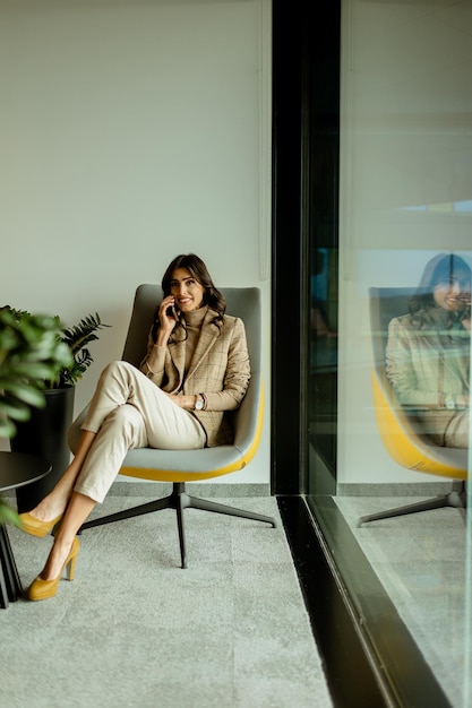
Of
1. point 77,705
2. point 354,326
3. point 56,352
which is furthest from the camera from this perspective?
point 354,326

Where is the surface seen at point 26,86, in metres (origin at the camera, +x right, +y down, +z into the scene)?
(-0.94, -1.20, 3.36)

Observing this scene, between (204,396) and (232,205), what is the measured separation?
1016mm

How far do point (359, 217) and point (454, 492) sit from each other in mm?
1273

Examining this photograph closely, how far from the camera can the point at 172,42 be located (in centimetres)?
334

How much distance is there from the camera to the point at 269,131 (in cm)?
336

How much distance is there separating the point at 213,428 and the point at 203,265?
69 cm

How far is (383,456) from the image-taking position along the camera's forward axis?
194cm

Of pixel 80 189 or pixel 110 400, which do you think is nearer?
pixel 110 400

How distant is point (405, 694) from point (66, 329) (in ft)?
7.36

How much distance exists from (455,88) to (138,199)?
2280mm

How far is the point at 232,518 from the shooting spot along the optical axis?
313 cm

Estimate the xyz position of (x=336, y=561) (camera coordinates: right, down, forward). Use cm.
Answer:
(34, 70, 253)

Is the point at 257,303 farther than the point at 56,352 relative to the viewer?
Yes

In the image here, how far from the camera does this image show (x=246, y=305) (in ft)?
10.2

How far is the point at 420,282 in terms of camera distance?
150 centimetres

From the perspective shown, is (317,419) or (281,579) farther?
(317,419)

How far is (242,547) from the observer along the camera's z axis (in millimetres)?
2744

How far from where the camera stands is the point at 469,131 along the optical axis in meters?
1.22

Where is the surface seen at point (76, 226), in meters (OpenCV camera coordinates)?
(-0.73, -0.58, 3.42)

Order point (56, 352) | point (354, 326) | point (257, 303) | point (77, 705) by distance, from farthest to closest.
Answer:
1. point (257, 303)
2. point (354, 326)
3. point (77, 705)
4. point (56, 352)

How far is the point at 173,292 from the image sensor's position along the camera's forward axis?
120 inches

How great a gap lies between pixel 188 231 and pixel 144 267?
0.26m
